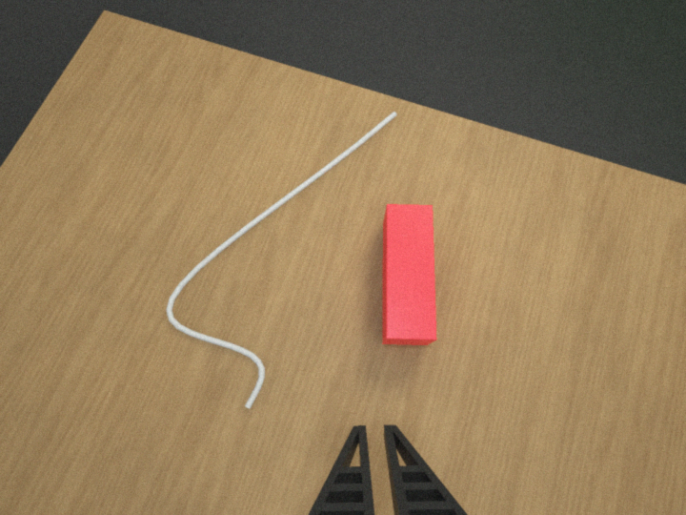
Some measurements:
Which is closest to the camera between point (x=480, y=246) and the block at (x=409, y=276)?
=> Out of point (x=480, y=246) and the block at (x=409, y=276), closest to the camera is the block at (x=409, y=276).
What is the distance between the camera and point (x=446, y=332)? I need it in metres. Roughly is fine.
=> Along the camera's viewing axis, point (x=446, y=332) is 0.34 metres out.
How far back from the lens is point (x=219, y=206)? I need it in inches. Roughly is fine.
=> Point (x=219, y=206) lies at roughly 15 inches from the camera.
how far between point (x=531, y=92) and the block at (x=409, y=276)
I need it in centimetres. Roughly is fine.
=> In the real scene, point (x=531, y=92) and the block at (x=409, y=276) are separated by 145 centimetres, point to point.
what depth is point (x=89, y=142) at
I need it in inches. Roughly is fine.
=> Point (x=89, y=142) has a depth from the camera of 16 inches.
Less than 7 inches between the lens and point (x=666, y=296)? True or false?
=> false
